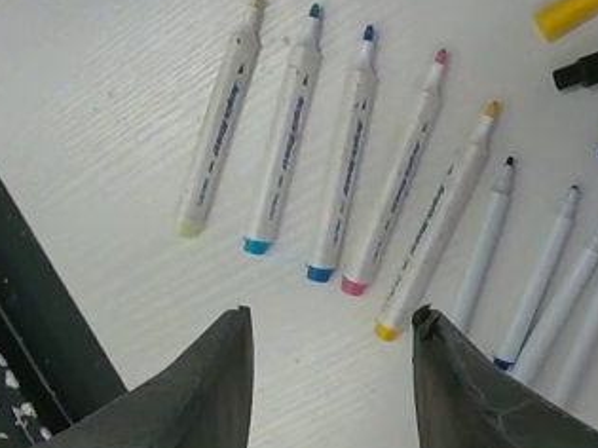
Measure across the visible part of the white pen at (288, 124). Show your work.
Actual size ≈ 11.1 cm
Endpoints: (256, 255), (318, 6)
Size in the image = √((318 - 256)² + (255 - 6)²) = 257 px
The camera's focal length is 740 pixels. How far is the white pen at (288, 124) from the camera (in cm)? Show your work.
Distance = focal length · actual size / size in the image = 740 · 11.1 / 257 = 32.0 cm
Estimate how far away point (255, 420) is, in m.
0.344
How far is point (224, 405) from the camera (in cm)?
10.7
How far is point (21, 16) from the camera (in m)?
0.341
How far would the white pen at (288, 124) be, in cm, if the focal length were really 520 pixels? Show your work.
Distance = focal length · actual size / size in the image = 520 · 11.1 / 257 = 22.5 cm
